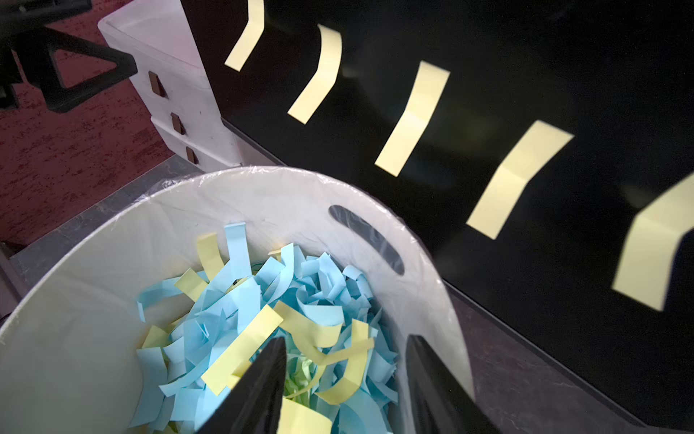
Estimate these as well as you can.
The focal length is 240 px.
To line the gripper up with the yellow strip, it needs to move 8 cm to the left.
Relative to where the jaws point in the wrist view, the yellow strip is 10 cm down.
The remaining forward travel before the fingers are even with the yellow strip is 7 cm.
